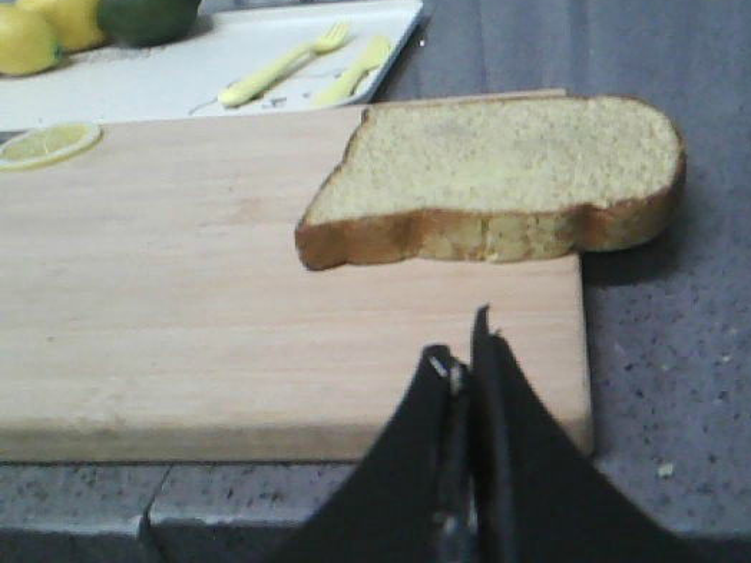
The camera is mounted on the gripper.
1. The wooden cutting board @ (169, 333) closer than 0.31 m to the fingertips?
Yes.
